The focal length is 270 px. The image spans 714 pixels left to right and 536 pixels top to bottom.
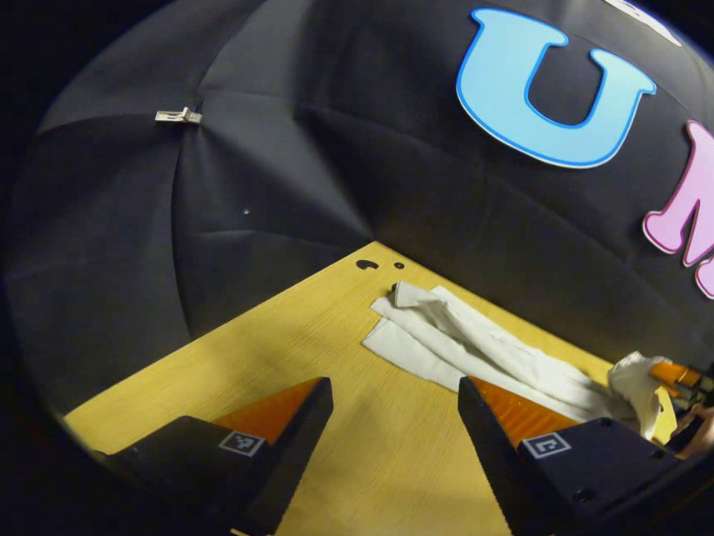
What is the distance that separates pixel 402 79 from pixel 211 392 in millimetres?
562

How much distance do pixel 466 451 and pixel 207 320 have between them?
2.260 ft

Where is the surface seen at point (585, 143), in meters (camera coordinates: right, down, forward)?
(0.329, -0.213, 0.244)

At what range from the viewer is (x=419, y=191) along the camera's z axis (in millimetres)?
473

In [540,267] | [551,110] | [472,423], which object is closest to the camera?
[472,423]

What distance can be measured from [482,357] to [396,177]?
39.5 cm

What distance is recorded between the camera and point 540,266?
417mm

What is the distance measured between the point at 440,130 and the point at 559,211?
25.3 cm

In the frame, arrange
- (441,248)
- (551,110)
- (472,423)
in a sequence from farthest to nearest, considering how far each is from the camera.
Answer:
1. (441,248)
2. (551,110)
3. (472,423)

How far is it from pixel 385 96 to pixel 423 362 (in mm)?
497

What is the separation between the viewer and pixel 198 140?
42.9cm

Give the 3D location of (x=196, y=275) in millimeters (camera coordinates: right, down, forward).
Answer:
(-408, 23, 585)

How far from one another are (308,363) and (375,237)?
400 mm

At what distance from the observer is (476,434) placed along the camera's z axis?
0.10 metres

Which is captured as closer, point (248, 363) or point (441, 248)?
point (248, 363)

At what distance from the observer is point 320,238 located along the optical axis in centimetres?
63.9

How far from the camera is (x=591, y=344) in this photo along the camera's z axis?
41.8cm

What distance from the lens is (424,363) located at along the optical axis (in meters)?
0.34

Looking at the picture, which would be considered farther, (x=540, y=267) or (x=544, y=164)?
(x=540, y=267)

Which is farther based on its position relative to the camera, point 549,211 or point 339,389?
point 549,211

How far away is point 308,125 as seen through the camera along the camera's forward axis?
485mm

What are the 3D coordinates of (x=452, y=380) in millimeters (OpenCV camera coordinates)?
(124, 176, 316)

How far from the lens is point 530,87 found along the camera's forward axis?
0.797 ft
